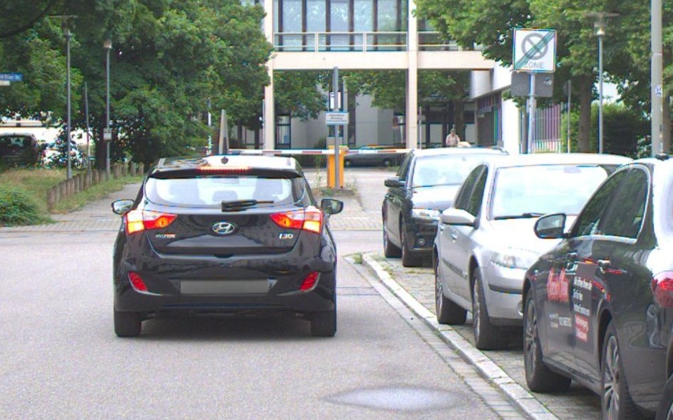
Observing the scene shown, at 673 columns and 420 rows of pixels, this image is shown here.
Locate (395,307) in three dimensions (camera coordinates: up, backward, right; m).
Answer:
(-0.91, -23.03, 0.55)

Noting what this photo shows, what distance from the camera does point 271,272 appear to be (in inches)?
746

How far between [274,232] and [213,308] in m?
0.74

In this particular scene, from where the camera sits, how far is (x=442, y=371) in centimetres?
1663

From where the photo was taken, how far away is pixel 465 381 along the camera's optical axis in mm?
15909

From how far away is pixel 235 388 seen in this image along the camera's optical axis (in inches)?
607

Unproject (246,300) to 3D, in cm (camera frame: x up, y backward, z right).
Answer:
(-68, -1851, -68)

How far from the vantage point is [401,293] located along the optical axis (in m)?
25.4

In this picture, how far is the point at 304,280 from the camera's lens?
18803 mm

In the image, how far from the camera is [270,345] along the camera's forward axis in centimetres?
1876

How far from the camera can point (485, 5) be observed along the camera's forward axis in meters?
74.7

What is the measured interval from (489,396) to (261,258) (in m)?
4.04

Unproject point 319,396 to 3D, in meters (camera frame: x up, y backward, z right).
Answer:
(-1.12, -14.91, -0.10)

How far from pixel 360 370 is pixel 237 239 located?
2.33m

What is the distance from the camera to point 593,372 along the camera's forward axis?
1339 centimetres
